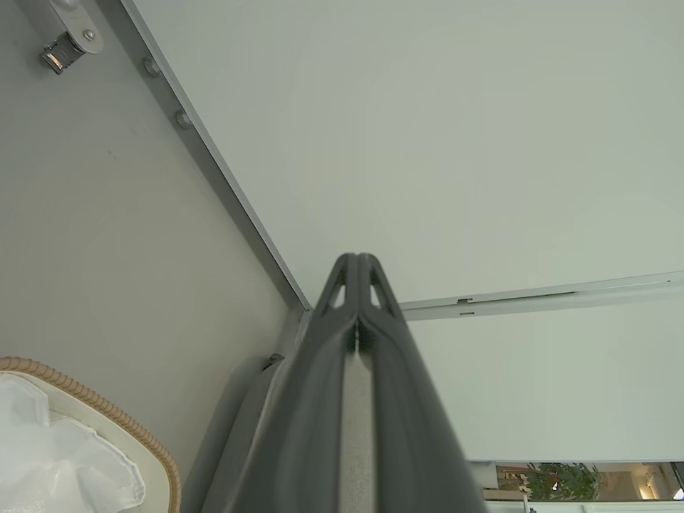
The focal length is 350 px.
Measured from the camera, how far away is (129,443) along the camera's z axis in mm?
401

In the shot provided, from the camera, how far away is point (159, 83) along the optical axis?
0.733 m

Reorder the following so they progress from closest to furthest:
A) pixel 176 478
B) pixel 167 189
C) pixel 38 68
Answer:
pixel 176 478 < pixel 38 68 < pixel 167 189

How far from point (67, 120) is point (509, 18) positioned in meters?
0.690

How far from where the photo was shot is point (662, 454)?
44.64 inches

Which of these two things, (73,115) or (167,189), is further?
(167,189)

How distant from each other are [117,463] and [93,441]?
4.5 cm

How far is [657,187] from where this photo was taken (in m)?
0.622

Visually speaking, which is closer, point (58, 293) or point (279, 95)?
point (58, 293)

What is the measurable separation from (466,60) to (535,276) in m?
0.500

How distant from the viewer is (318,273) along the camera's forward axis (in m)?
0.905

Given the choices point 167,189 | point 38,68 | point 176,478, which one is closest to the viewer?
point 176,478

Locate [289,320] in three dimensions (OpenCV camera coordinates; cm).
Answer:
(-15.6, 19.5, 105.0)

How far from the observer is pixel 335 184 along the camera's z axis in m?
0.737

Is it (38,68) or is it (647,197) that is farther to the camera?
(647,197)

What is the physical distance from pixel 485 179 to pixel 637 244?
361 mm

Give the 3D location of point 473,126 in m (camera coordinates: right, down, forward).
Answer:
(0.233, -0.230, 0.620)

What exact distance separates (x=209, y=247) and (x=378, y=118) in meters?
0.453

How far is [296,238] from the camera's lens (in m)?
0.840

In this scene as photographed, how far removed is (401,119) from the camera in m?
0.636

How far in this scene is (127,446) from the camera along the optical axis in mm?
402

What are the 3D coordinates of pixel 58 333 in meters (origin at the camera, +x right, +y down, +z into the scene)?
(-0.389, 0.105, 0.467)

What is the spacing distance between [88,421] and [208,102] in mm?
563
